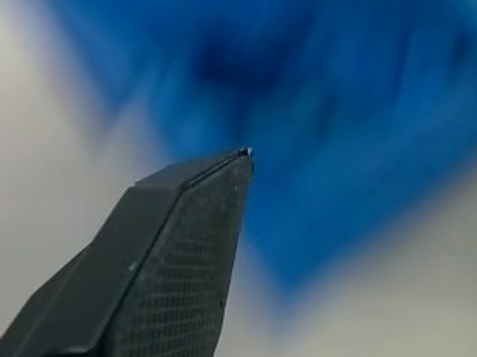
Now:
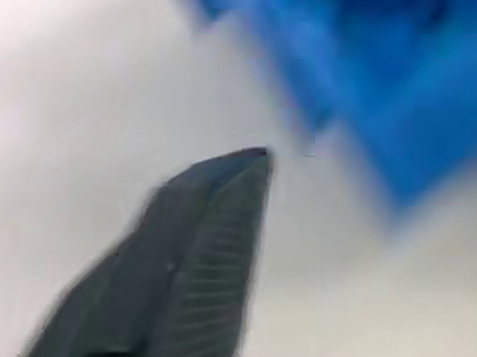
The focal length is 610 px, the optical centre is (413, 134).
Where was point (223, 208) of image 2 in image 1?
on the gripper
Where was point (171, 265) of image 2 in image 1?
on the gripper
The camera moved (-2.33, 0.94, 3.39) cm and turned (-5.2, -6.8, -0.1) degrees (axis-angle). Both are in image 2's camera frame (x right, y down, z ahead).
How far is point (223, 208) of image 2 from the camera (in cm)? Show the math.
Match in image 1: it moves with the camera, so can't triangulate
Estimated depth ≈ 7.8 cm
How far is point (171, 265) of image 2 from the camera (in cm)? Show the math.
Match in image 1: it moves with the camera, so can't triangulate
Estimated depth ≈ 6.4 cm
